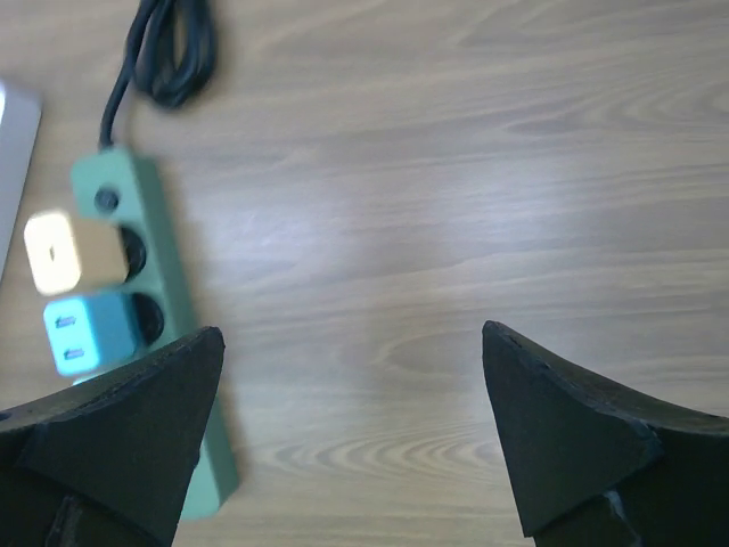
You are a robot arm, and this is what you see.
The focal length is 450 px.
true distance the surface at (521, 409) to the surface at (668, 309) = 8.6 inches
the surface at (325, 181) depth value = 11.8 inches
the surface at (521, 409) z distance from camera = 4.4 inches
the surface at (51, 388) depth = 13.4 inches
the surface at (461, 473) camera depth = 11.8 inches
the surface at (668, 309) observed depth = 10.7 inches
